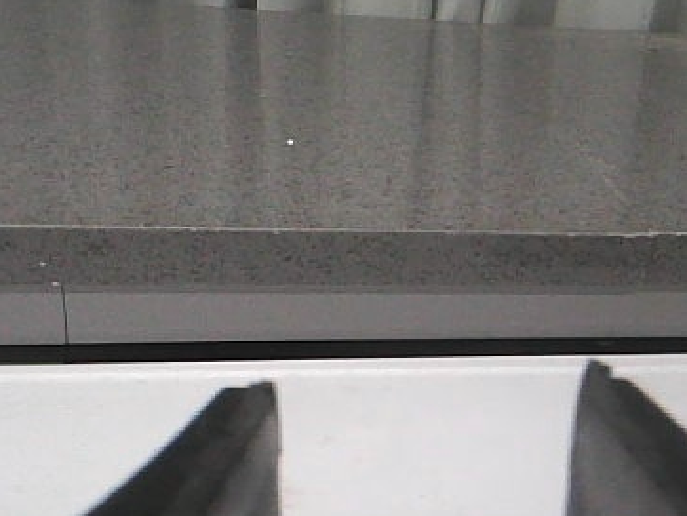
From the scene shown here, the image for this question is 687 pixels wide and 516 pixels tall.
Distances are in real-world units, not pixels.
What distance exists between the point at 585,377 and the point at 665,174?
0.62 metres

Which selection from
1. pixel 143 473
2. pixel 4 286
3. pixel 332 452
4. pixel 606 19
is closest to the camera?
pixel 143 473

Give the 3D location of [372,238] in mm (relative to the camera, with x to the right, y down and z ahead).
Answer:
(18, -12, 578)

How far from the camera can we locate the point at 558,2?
1.20m

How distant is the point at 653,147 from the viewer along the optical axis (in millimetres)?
752

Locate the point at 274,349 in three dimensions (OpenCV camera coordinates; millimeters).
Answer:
(-45, 60, 626)

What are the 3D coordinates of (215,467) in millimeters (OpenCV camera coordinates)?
(-12, 21, 95)

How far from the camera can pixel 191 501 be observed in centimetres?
8.8

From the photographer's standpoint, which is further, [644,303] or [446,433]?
[644,303]

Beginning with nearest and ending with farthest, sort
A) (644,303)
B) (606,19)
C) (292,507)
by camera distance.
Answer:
(292,507), (644,303), (606,19)

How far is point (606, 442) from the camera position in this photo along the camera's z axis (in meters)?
0.10

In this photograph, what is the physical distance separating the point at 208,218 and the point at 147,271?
0.05 metres

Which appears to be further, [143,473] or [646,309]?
[646,309]

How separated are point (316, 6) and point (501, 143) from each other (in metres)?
0.51

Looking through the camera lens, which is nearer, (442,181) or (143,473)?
(143,473)

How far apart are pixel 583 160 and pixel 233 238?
0.973 feet

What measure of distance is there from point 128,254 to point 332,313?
0.440 ft

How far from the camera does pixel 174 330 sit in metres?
0.61

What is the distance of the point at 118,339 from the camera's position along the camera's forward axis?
0.61 meters

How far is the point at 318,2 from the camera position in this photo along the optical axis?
3.834 feet

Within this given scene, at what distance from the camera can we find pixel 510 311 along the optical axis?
62.9cm

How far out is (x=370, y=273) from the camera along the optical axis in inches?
23.15

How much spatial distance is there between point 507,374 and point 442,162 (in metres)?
0.17
